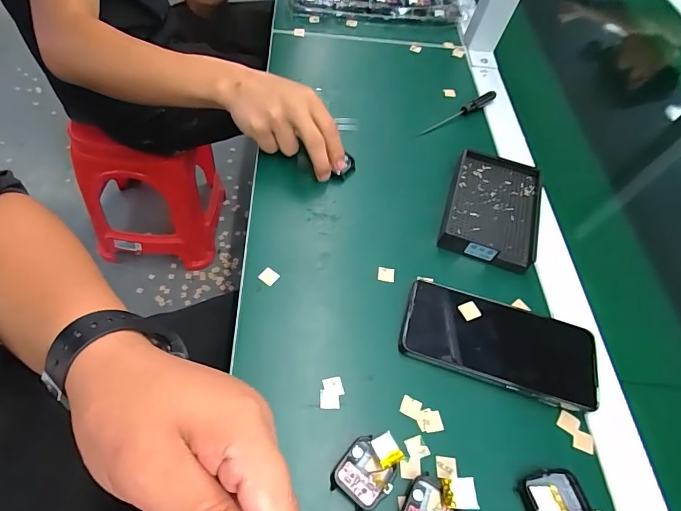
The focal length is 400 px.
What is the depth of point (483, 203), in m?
0.432
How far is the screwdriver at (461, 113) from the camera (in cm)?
53.9
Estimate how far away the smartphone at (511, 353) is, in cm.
36.1
